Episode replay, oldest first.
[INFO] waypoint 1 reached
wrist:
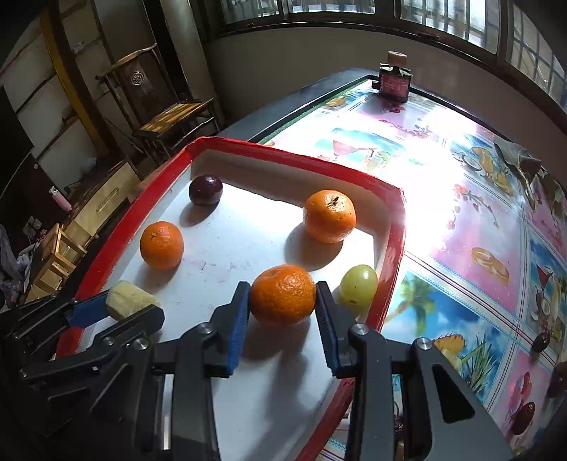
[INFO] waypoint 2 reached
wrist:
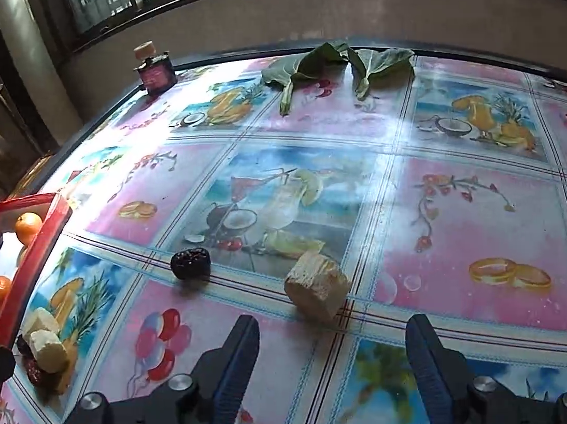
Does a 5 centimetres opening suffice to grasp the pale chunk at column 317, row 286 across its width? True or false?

True

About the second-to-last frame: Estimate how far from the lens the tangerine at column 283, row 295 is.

Around 10.3 centimetres

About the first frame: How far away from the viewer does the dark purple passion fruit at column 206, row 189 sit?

Around 17.1 centimetres

